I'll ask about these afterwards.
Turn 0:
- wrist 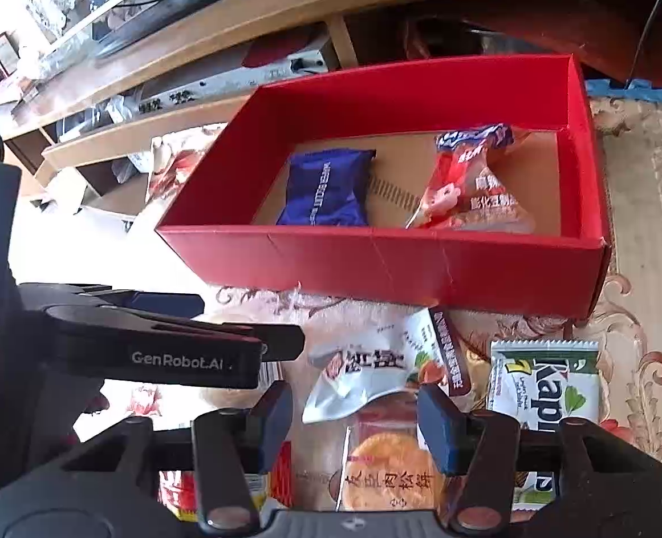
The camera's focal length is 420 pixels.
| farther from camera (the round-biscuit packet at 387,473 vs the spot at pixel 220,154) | The spot at pixel 220,154. |
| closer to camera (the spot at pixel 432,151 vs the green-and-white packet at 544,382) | The green-and-white packet at 544,382. |
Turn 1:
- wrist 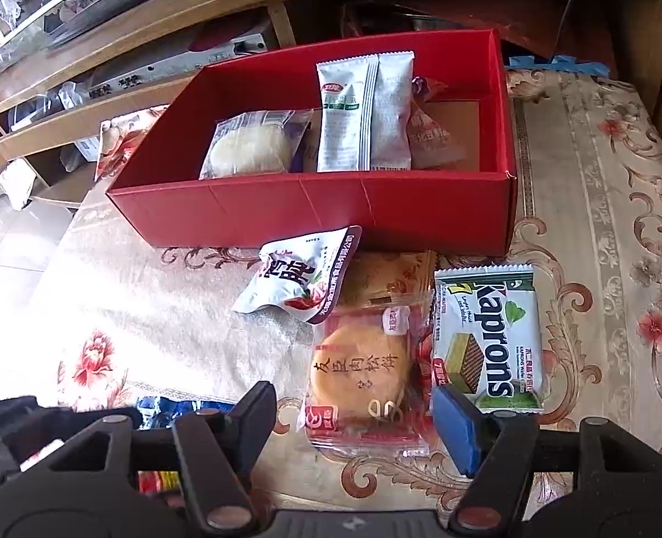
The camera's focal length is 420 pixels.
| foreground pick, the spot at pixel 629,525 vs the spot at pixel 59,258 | The spot at pixel 629,525. |
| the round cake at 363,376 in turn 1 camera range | 20.6 centimeters. |
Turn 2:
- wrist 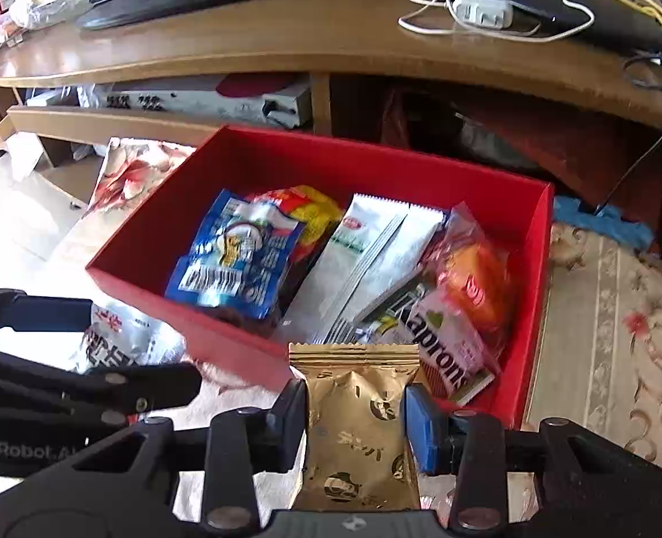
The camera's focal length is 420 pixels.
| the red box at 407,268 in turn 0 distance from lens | 22.3 centimeters. |
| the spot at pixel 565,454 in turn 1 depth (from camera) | 7.5 centimeters. |
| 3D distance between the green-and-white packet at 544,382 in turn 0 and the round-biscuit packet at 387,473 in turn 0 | 8.7 centimeters. |
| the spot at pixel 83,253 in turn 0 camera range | 103.2 centimeters. |
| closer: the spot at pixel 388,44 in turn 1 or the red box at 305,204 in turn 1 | The red box at 305,204 in turn 1. |
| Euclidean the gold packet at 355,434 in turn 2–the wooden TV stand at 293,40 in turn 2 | 33.0 centimeters. |
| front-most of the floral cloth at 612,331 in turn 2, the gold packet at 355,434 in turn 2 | The gold packet. |
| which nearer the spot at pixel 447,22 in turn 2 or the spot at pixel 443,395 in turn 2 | The spot at pixel 443,395 in turn 2. |
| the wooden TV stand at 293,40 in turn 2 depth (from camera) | 33.5 centimeters. |
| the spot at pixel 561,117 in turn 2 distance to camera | 36.0 centimeters. |
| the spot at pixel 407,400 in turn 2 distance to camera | 12.3 centimeters. |
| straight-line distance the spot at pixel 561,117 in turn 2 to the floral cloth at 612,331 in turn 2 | 22.4 centimeters. |
